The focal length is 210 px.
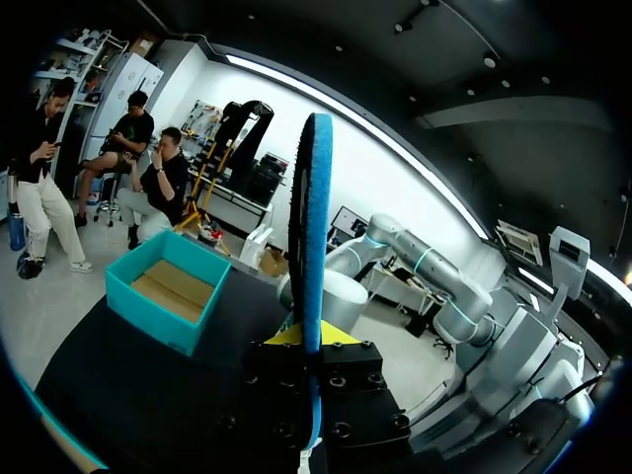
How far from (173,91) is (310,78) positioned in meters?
2.144

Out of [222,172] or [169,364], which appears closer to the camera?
[169,364]

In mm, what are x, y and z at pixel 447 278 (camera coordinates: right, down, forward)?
(371, 103, 489)

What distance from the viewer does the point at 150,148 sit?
6.670 ft

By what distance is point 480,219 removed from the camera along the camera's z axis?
3201mm

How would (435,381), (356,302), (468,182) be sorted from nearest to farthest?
(356,302)
(435,381)
(468,182)

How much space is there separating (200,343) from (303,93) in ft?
11.101

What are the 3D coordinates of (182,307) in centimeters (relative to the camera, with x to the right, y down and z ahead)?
(-43.4, 21.5, 56.1)

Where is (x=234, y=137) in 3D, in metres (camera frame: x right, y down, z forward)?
(-0.859, -1.122, 1.928)

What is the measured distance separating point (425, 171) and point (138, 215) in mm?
3791

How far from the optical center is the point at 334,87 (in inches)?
91.67

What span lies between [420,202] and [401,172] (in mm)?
685

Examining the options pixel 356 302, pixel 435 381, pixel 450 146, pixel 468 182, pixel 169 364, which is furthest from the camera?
pixel 468 182

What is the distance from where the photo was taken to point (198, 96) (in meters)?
2.396

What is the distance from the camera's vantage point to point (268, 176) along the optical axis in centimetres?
259.6

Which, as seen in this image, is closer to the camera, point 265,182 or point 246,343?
point 246,343

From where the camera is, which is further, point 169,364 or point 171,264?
point 171,264

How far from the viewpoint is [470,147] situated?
2479mm

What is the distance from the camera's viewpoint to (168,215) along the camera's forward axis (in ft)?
4.770

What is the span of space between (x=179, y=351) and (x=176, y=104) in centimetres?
373.4

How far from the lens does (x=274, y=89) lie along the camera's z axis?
2572 millimetres

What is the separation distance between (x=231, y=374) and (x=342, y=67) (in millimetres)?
3423

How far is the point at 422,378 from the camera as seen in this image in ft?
6.963
